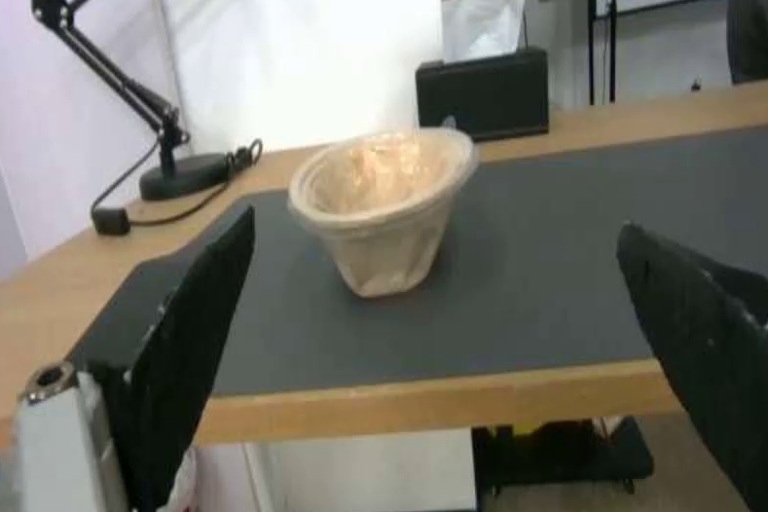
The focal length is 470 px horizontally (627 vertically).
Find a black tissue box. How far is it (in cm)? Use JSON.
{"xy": [492, 97], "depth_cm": 71.2}
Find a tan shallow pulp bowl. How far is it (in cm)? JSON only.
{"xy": [375, 240], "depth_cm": 32.1}
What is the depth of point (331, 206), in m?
0.410
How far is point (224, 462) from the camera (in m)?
1.125
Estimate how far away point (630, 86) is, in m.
2.837
